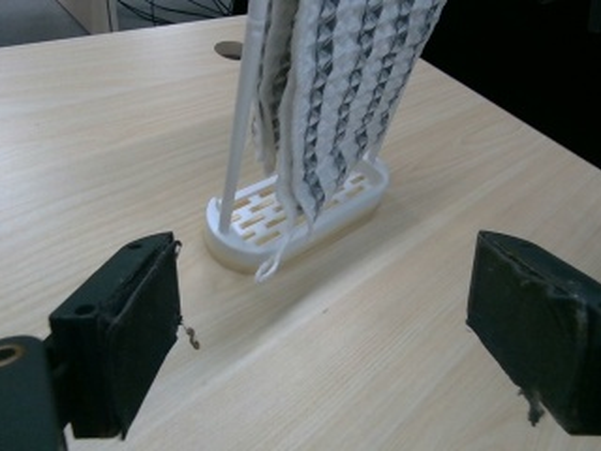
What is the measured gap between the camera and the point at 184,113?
383 millimetres

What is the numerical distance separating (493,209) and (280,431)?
0.953 ft

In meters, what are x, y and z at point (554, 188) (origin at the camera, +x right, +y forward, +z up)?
(0.270, 0.436, 0.039)

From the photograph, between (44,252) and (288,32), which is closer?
(288,32)

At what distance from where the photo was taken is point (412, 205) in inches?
14.45

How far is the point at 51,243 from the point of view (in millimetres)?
260

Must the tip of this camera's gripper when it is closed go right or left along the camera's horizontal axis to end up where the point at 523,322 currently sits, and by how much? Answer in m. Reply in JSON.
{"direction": "right", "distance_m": 0.035}

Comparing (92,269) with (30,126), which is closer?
(92,269)

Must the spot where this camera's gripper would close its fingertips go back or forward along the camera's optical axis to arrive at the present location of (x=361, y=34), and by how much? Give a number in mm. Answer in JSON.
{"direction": "forward", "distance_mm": 87}

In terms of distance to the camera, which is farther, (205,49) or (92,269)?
(205,49)

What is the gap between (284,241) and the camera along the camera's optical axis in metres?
0.25

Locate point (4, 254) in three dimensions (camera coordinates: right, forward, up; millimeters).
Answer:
(-184, 247, -18)

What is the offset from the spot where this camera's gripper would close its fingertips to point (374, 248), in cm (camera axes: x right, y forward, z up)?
(5.0, 20.9, -1.2)

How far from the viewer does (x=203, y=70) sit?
44.0 cm

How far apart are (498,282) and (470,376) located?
8.27 inches

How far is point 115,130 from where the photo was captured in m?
0.35

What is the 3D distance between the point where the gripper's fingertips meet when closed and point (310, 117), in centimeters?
11.3

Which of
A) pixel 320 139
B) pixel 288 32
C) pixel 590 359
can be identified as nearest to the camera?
pixel 590 359

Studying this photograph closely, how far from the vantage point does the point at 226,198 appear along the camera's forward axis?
0.24 metres

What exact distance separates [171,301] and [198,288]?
182 mm

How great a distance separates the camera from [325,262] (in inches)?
11.86

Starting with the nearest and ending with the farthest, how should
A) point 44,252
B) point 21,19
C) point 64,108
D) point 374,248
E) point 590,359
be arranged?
point 590,359 → point 44,252 → point 374,248 → point 64,108 → point 21,19

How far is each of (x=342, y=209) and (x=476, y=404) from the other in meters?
0.15

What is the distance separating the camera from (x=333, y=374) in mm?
244

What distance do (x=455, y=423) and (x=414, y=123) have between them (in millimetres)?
322

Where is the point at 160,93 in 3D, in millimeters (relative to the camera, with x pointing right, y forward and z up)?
(-138, 395, 130)

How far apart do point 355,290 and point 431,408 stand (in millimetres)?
88
